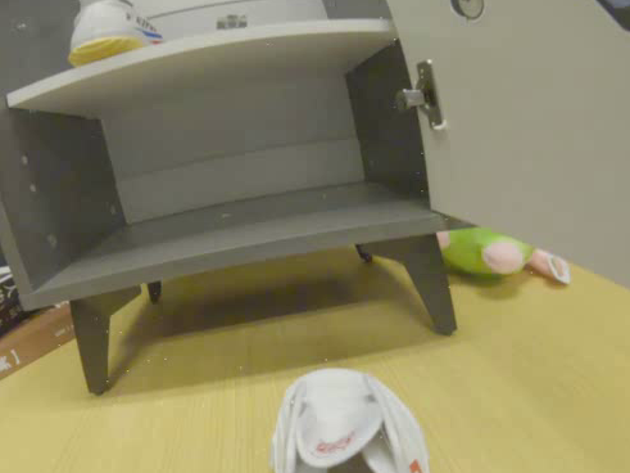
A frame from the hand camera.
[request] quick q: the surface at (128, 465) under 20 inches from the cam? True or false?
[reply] True.
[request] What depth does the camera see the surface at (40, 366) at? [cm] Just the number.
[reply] 39.8
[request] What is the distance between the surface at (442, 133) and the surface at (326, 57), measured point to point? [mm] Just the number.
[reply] 179
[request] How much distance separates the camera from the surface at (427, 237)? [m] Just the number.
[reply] 0.378
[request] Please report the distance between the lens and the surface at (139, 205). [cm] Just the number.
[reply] 53.7
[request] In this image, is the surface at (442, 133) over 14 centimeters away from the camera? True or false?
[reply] True.
